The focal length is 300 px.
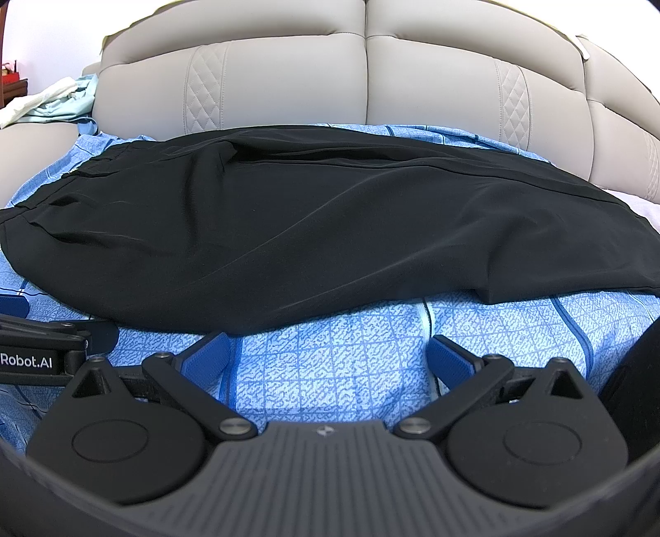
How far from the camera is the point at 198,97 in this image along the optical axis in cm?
52.8

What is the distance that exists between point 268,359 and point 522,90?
744 mm

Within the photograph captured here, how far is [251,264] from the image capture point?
0.181m

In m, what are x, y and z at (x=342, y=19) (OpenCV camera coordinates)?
(0.033, -0.534, 0.518)

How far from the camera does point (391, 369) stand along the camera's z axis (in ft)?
0.486

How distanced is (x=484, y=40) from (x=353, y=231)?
661 millimetres

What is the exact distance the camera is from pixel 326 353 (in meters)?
0.154

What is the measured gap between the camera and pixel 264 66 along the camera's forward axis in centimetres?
52.1

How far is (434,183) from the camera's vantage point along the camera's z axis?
0.273 m

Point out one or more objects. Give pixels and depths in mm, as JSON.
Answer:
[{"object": "beige padded headboard", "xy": [367, 83], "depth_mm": 557}]

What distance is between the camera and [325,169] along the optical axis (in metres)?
0.283

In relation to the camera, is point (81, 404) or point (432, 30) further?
point (432, 30)

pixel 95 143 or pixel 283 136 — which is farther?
pixel 95 143

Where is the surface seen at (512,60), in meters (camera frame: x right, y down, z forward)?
(0.437, -0.481, 0.512)

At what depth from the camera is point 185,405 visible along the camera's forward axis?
6.4 cm

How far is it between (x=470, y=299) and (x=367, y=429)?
0.152m

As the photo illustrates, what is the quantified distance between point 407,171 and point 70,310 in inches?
11.95

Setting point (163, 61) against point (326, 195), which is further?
point (163, 61)
